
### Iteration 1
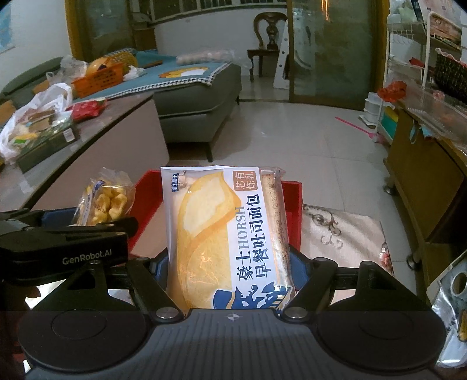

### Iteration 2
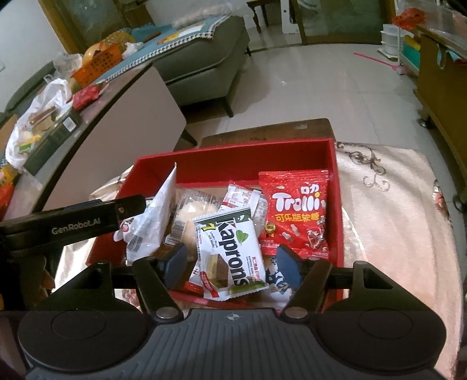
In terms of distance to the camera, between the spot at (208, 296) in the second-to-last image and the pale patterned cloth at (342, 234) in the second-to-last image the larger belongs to the pale patterned cloth at (342, 234) in the second-to-last image.
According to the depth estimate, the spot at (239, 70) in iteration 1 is 1263 mm from the camera.
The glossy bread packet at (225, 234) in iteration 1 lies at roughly 130 mm from the camera.
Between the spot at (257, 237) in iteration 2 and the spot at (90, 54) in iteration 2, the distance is 1245 mm.
